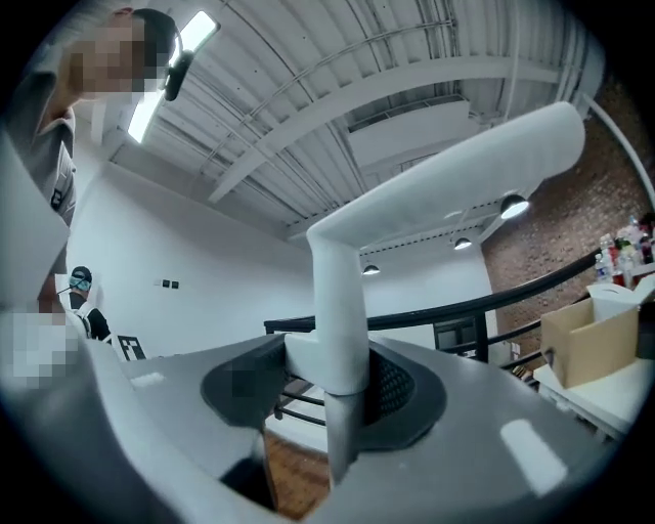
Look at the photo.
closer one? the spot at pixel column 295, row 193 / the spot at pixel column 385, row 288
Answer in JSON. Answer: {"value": "spot at pixel column 295, row 193"}
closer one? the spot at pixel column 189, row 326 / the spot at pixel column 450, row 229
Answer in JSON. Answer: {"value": "spot at pixel column 189, row 326"}
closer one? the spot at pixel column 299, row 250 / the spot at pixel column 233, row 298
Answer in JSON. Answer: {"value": "spot at pixel column 233, row 298"}
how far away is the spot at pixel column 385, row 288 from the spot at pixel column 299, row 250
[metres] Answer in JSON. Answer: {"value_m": 3.51}
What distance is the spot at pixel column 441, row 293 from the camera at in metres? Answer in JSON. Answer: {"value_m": 4.48}
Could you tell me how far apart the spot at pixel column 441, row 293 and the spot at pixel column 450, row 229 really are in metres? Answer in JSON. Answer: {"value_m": 2.26}
